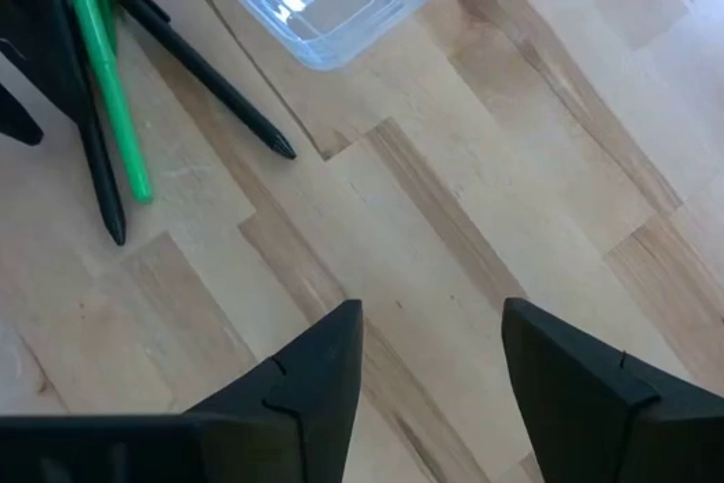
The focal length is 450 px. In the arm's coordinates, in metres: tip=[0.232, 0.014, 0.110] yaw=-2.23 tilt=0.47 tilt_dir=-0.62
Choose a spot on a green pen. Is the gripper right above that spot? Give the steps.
Green pen: at (101, 54)
Spot straight below the gripper: (425, 309)
Offset right in the image ≈ -0.167 m
Offset up in the image ≈ 0.130 m
Image right, in the arm's axes = (cos(yaw), sin(yaw)) = (cos(-2.23), sin(-2.23)) = (-0.612, -0.790)
Image up, in the arm's axes = (-sin(yaw), cos(yaw)) = (0.790, -0.612)
Move = offset right × image right + offset up × image up = -0.167 × (-0.612, -0.790) + 0.130 × (0.790, -0.612) = (0.205, 0.052) m
Goal = tip + move = (0.232, 0.014) + (0.205, 0.052) = (0.437, 0.066) m
Distance to move = √(0.205² + 0.052²) = 0.211 m
Lined up (within 0.02 m)? 0.211 ≥ 0.02, so no
